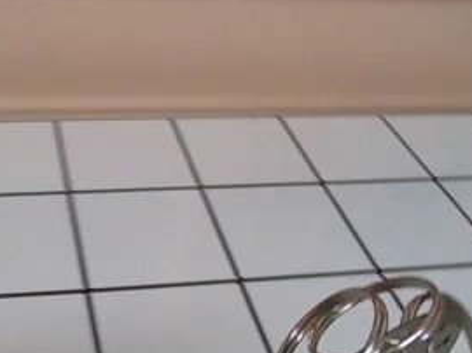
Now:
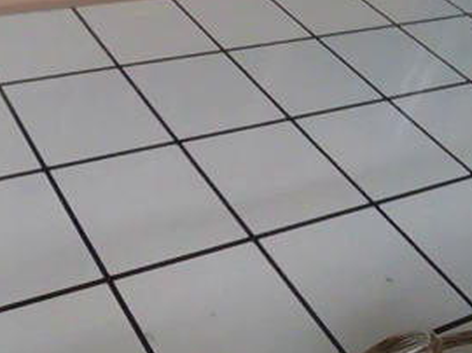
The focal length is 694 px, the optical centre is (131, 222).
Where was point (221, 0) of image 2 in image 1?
[435, 126]
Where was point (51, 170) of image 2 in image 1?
[245, 282]
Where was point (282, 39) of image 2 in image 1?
out of view
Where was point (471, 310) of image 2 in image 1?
out of view
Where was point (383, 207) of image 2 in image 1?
out of view
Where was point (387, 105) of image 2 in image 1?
out of view
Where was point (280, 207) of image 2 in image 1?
out of view
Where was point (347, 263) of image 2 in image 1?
out of view
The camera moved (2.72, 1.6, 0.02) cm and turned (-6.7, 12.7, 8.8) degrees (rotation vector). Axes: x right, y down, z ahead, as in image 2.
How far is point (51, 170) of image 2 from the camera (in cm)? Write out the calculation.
Match in image 1: (245, 282)
Lens distortion: small
With the camera's turn undone = (245, 282) rotated by (6.7, -12.7, -8.8) degrees = (92, 194)
Disparity in x = 92 − 51 = 41 px
Pixels from centre = 92 − 131 = -39 px
Depth = (focal length × move right − pixels from centre × move ahead) / disparity = (694 × 2.72 − (-39) × 0.02) / 41 = (1887.68 − (-0.78)) / 41 = 1888.46 / 41 = 46.1 cm
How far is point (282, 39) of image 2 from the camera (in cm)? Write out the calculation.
Match in image 1: out of view, so can't triangulate
Depth by eye ≈ 61.9 cm
